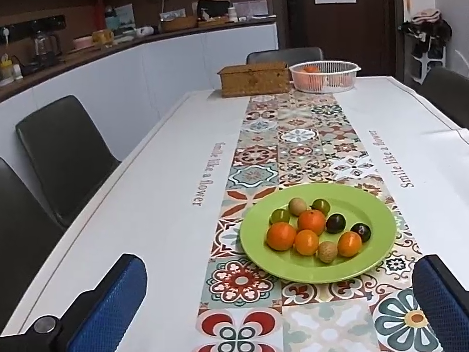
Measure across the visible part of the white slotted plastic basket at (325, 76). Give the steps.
True size ≈ 23.4 cm
Edges: (291, 76), (356, 76)
Apparent size = 356 - 291 = 65 px
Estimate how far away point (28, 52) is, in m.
1.25
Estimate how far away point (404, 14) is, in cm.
214.9
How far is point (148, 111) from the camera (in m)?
1.96
